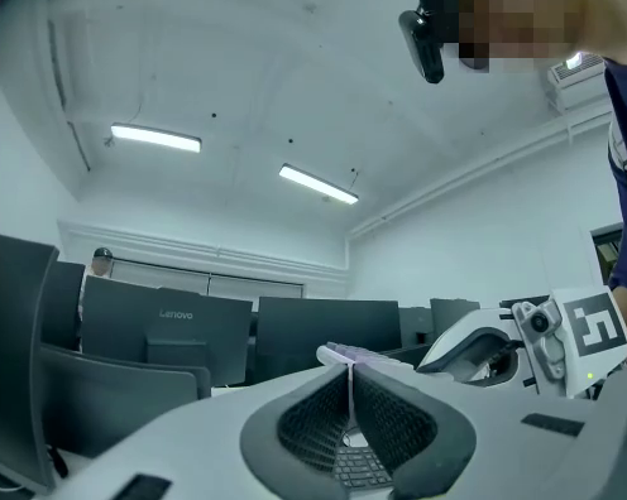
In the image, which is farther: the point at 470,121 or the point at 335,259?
the point at 335,259

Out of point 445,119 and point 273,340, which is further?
point 445,119

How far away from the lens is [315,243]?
381.8cm

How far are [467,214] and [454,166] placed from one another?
86.0 cm

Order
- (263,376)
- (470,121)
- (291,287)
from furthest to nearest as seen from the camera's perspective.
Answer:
(291,287) > (470,121) > (263,376)

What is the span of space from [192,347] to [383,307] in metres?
0.734

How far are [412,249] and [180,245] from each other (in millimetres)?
3598

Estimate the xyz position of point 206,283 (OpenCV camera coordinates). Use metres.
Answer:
(-1.915, 0.558, 3.236)

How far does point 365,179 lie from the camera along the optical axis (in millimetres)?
3136

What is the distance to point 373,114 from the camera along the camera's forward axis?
6.795ft

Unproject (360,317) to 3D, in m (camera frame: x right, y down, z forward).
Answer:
(0.195, 0.286, 0.751)

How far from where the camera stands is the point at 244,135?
97.90 inches

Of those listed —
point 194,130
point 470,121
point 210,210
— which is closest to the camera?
point 470,121

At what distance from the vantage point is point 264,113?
2.208 meters

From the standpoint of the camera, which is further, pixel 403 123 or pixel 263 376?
pixel 403 123

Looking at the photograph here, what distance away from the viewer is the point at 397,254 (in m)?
3.083

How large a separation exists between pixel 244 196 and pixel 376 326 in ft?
11.204

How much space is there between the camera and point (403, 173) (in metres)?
2.866

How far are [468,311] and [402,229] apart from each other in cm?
272.0

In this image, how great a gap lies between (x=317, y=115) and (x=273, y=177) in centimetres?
130.6

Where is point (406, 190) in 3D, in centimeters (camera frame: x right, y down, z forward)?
(165.6, -113.8, 317.0)

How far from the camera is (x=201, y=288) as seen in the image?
10.382 ft

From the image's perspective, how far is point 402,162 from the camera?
2676 mm
